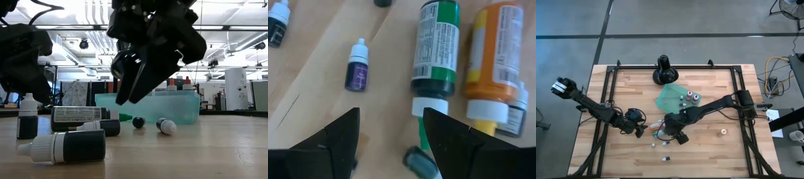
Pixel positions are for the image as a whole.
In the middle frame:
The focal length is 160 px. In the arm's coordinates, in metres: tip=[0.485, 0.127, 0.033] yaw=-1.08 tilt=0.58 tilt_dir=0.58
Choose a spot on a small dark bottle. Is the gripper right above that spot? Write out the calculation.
Small dark bottle: pixel (420, 161)
Where the gripper would land: (394, 119)
Gap right in the image: about 0.019 m
Gap up in the image: about -0.033 m
Image right, in the arm's axes = (cos(yaw), sin(yaw)) = (cos(-1.08), sin(-1.08)) = (0.471, -0.882)
Image up, in the arm's axes = (-sin(yaw), cos(yaw)) = (0.882, 0.471)
Move = gap right * image right + gap up * image up = 0.019 * (0.471, -0.882) + (-0.033) * (0.882, 0.471) = (-0.020, -0.032) m
Target = tip + move = (0.485, 0.127) + (-0.020, -0.032) = (0.465, 0.095) m
Distance to move = sqrt((-0.020)^2 + (-0.032)^2) = 0.038 m
Lined up (within 0.02 m)? 0.038 >= 0.02, so no
